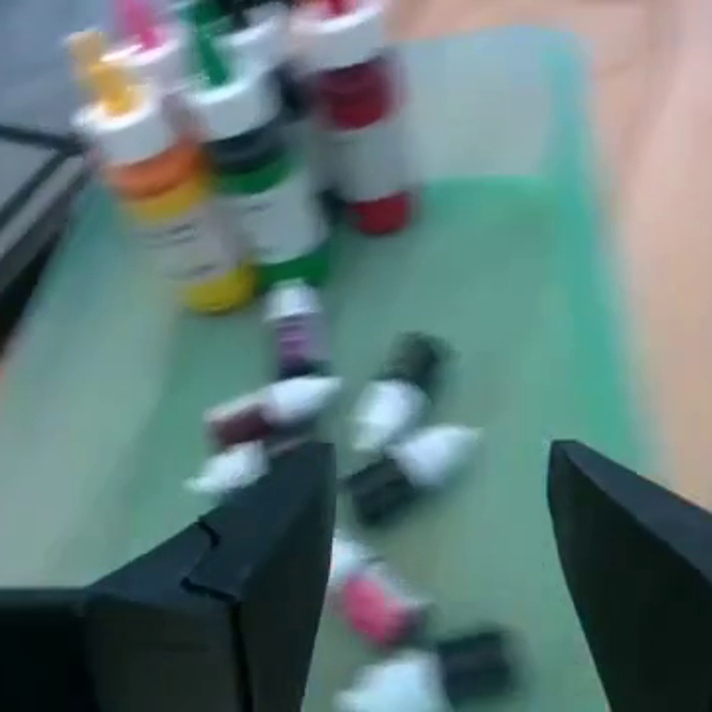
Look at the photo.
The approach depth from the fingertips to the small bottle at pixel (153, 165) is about 13 centimetres.
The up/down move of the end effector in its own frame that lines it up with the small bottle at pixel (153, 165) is 4 centimetres up.
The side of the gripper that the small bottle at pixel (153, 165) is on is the left.
